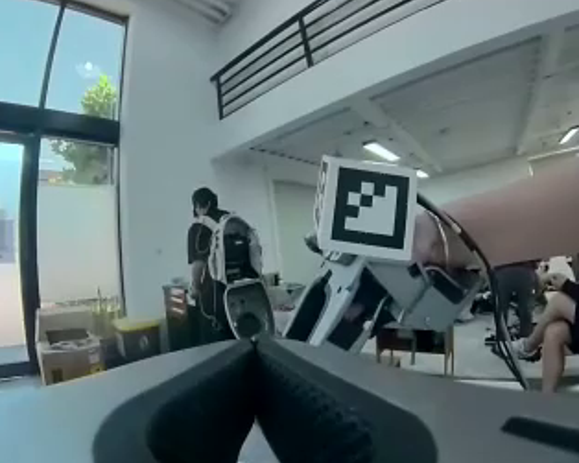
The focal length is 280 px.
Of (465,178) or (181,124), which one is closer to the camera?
(181,124)

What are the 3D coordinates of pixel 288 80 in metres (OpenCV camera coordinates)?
(0.020, -1.743, 2.954)

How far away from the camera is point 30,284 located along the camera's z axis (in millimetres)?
2151

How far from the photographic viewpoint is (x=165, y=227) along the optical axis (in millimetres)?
3316

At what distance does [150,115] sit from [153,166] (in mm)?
724

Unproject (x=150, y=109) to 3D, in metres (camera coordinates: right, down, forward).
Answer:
(-1.835, -1.616, 3.208)

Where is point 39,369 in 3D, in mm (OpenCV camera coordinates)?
(-2532, 1533, 2111)

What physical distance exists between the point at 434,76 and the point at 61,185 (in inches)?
171.62

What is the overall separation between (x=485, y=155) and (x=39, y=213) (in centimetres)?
829.7

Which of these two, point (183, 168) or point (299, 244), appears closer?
point (183, 168)

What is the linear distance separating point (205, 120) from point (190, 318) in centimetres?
291.9

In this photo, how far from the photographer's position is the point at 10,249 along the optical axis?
2023 millimetres

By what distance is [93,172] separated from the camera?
109.65 inches

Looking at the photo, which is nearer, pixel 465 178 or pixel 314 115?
pixel 314 115

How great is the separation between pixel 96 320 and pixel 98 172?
67.87 inches

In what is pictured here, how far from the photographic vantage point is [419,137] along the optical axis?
181.04 inches

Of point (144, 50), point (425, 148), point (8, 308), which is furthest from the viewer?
point (425, 148)

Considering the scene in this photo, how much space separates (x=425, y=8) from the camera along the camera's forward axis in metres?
1.989

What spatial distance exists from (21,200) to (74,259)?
2.860 ft

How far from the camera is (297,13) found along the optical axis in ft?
9.459

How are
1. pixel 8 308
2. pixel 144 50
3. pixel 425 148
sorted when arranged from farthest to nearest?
1. pixel 425 148
2. pixel 144 50
3. pixel 8 308

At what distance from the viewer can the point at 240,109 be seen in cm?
349.8

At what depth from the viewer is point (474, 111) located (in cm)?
359.3
